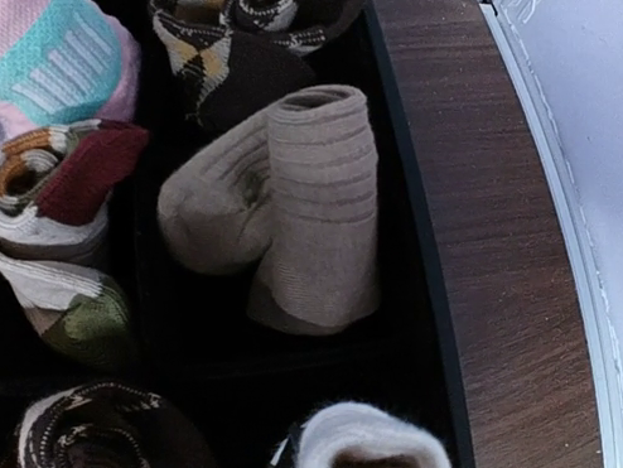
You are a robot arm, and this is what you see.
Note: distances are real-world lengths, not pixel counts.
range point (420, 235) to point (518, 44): 281 mm.
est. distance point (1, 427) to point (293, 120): 153 mm.
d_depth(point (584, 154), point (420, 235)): 140 mm.
